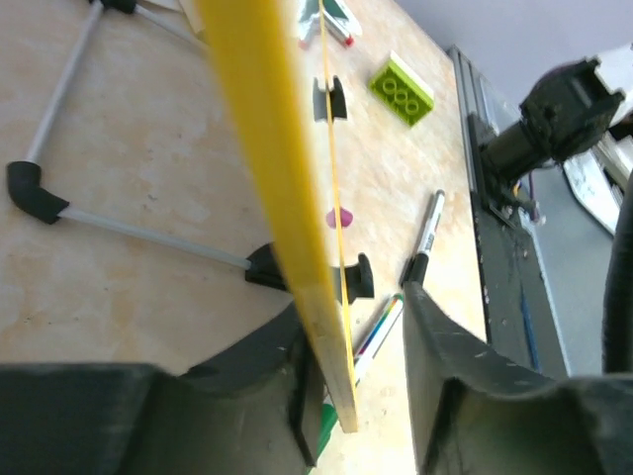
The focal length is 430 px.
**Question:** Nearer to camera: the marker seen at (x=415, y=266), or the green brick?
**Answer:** marker

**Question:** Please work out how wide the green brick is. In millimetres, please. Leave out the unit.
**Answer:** 41

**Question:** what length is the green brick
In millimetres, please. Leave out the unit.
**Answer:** 67

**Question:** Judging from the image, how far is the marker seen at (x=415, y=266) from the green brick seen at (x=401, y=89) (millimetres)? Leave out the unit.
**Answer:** 204

